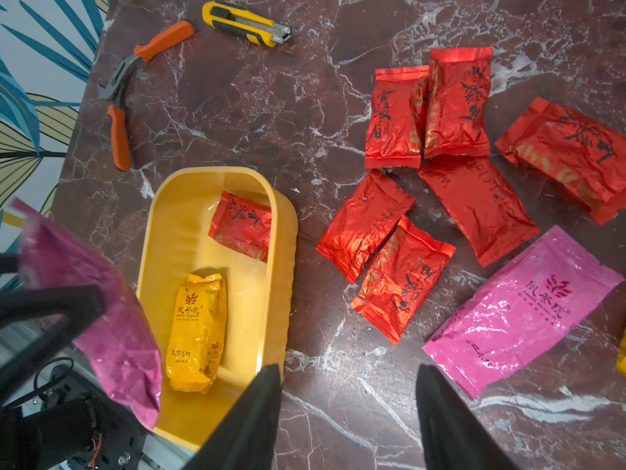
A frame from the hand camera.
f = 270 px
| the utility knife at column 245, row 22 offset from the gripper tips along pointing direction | 37 cm |
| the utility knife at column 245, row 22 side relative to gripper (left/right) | left |
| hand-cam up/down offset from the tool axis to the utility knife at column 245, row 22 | up by 15 cm |
